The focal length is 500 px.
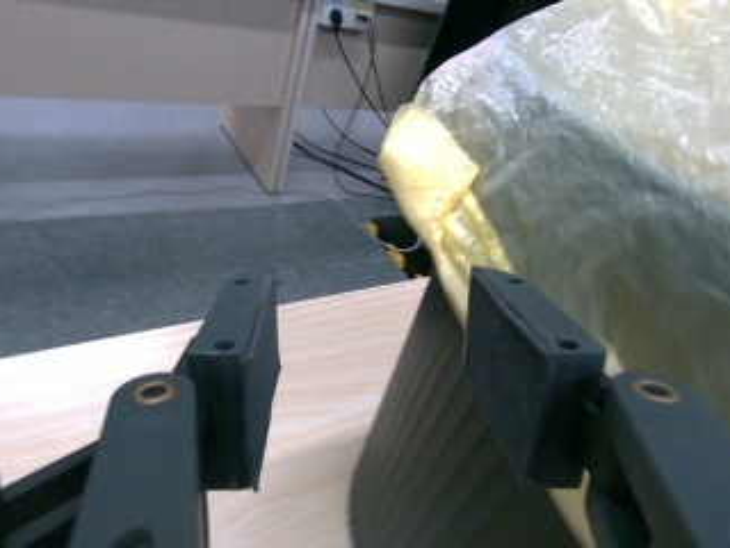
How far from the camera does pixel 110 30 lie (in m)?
1.213

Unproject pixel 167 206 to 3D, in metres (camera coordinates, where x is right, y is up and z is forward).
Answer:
(-0.634, 0.216, 1.550)

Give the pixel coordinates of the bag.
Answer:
[651,172]

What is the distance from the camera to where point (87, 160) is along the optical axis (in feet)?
5.303

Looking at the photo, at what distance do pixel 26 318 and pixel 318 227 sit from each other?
2.990 feet

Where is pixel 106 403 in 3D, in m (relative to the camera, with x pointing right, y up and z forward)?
(-0.171, -0.085, 0.315)

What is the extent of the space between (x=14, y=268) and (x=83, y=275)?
0.159 m

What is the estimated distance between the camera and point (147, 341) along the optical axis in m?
0.362

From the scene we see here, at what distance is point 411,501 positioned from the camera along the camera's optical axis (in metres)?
0.238

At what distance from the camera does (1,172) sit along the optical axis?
1.443 metres

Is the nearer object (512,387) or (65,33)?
(512,387)

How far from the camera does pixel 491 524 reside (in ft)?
0.619

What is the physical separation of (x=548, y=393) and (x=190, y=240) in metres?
1.491

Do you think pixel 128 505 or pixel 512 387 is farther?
pixel 512 387

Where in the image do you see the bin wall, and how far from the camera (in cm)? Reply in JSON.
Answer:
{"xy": [411, 455], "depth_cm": 23.8}

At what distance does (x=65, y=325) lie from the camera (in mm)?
1094

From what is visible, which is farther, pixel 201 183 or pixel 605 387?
pixel 201 183

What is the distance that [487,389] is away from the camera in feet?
0.300

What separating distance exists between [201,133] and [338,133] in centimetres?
61.0
